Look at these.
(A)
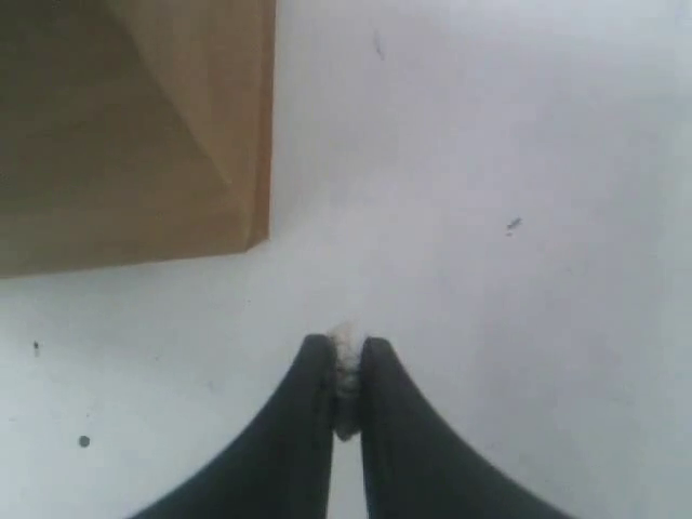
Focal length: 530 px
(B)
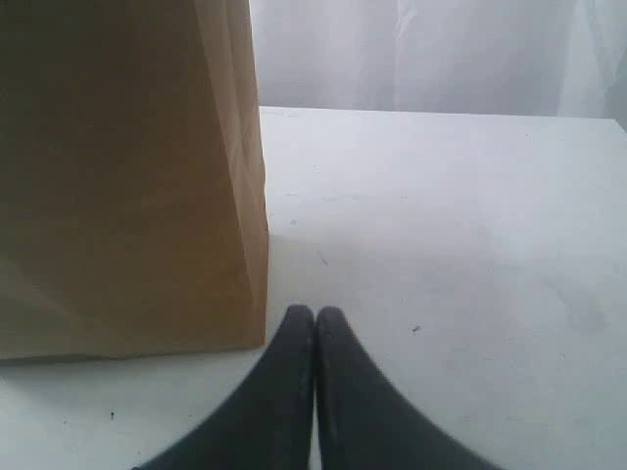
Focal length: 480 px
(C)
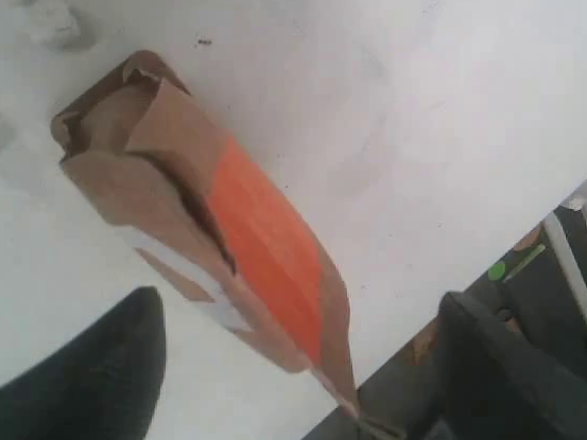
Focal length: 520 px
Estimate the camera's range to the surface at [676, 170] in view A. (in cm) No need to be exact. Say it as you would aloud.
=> Twenty-six centimetres.
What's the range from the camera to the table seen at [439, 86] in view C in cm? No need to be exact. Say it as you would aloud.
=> Thirty-four centimetres.
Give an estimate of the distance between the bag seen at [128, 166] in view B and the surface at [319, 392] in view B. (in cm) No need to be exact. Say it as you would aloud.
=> Seventeen centimetres.
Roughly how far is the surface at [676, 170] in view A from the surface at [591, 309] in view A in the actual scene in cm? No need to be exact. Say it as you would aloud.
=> Eight centimetres.
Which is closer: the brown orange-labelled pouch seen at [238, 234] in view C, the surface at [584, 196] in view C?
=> The brown orange-labelled pouch seen at [238, 234] in view C.
